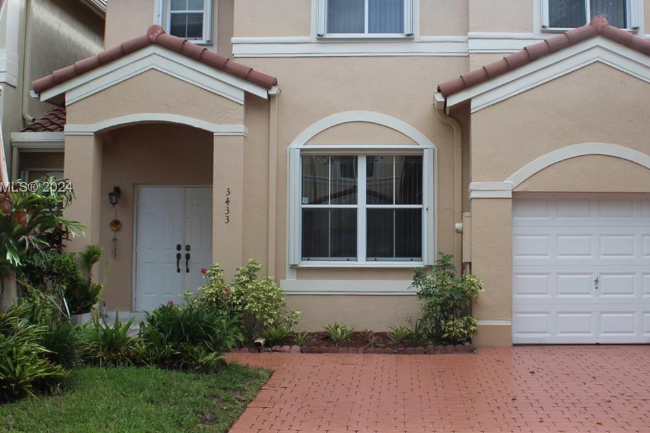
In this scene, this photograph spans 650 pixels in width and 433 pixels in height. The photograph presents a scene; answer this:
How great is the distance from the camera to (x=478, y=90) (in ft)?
35.3

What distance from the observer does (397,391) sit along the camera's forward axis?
845cm

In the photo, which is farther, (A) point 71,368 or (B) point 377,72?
(B) point 377,72

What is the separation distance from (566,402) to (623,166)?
4360 mm

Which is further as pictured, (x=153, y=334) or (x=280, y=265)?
(x=280, y=265)

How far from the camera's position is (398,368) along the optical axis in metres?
9.64

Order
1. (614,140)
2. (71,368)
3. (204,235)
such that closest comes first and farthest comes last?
(71,368) → (614,140) → (204,235)

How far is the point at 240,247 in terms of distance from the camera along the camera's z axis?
1166 cm

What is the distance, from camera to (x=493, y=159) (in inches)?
426

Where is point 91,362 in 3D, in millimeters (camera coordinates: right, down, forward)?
(-2772, 1741, 9206)

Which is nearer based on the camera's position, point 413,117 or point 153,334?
point 153,334

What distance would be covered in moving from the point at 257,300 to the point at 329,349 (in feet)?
4.21

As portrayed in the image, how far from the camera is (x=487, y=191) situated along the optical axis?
10.8 metres

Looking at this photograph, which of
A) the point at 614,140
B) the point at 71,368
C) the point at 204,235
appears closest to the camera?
the point at 71,368

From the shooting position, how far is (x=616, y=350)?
10.5 m

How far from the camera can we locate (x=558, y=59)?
418 inches

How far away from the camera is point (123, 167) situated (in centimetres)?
1344

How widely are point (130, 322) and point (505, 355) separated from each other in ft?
16.4

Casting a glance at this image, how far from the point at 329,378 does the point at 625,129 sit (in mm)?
5643

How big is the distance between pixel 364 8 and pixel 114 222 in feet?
18.7

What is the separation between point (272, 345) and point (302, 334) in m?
0.50

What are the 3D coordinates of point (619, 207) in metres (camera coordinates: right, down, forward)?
(4.46, -0.13, 10.94)

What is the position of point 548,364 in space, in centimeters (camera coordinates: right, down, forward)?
(294, 195, 968)
